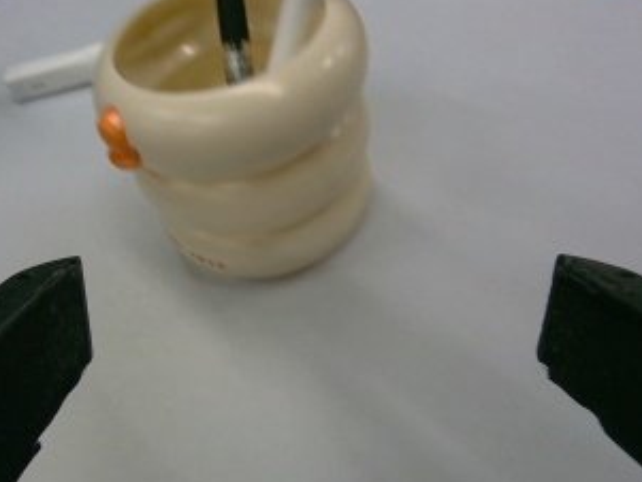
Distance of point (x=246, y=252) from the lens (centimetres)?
about 18.8 centimetres
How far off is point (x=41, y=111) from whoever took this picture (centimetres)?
about 31.0 centimetres
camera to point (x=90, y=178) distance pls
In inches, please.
about 10.4 inches
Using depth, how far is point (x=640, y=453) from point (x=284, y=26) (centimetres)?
about 14.8 centimetres
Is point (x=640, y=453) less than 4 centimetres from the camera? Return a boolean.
false
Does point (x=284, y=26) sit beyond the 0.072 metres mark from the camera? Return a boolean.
true
